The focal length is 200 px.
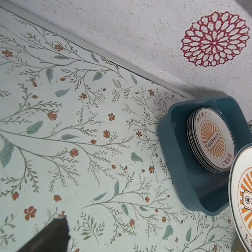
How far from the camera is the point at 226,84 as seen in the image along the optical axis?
2.017ft

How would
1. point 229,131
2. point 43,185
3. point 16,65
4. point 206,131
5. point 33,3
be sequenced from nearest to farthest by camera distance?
1. point 43,185
2. point 16,65
3. point 33,3
4. point 206,131
5. point 229,131

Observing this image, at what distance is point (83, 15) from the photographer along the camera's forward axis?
0.461 m

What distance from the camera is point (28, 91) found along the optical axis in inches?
15.36

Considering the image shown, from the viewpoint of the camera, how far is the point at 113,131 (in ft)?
1.454

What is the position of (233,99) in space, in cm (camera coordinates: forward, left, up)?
(61.4, -35.9, 8.3)

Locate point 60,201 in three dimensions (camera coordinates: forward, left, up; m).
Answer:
(0.355, 0.102, -0.113)

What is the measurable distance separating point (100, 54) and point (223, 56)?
0.333 meters

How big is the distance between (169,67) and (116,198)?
0.370 metres

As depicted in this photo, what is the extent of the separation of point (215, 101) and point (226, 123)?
127mm

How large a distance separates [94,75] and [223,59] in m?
0.355

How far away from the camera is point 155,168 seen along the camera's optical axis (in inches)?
18.24

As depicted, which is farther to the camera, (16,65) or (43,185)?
(16,65)

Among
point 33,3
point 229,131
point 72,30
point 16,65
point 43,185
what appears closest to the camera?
point 43,185

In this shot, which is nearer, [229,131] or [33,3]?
[33,3]

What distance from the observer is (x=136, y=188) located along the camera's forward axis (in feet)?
1.397

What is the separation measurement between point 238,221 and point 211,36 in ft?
1.290

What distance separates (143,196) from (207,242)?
203 mm

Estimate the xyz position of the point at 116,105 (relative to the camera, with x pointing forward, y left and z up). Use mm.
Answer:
(470, 18, 44)

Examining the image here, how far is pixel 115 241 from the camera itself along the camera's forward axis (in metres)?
0.374

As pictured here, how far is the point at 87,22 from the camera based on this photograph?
18.75 inches

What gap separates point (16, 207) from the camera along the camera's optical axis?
0.328 metres

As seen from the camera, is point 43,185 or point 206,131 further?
point 206,131
